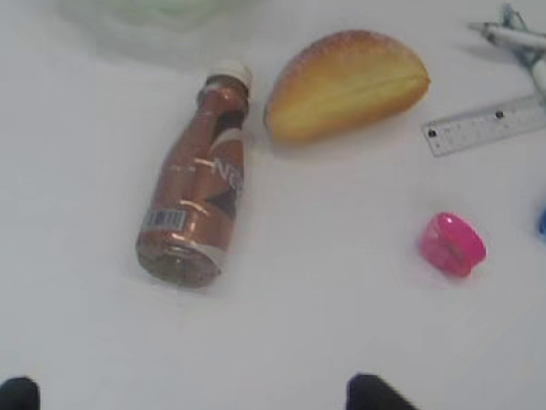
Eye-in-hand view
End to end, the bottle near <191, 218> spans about 16.5 cm.
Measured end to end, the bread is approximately 10.8 cm.
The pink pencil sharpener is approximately 3.7 cm in width.
